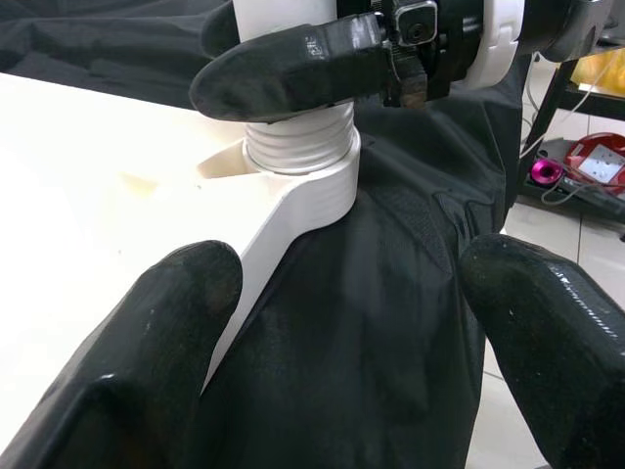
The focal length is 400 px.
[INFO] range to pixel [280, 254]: 16 cm
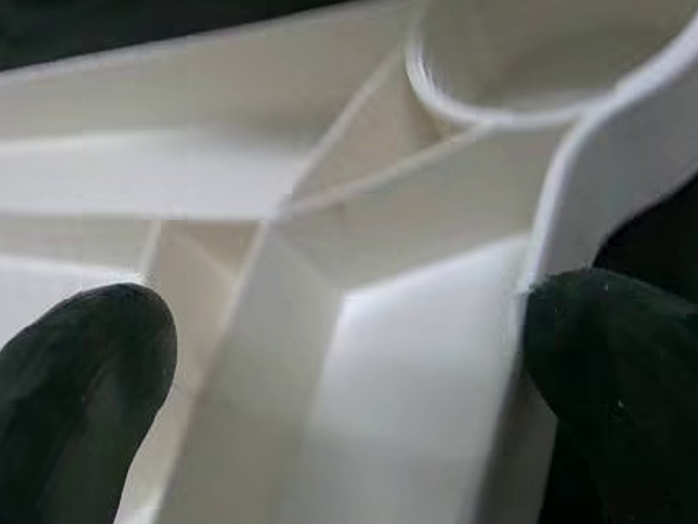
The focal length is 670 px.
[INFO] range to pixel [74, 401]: 7 cm
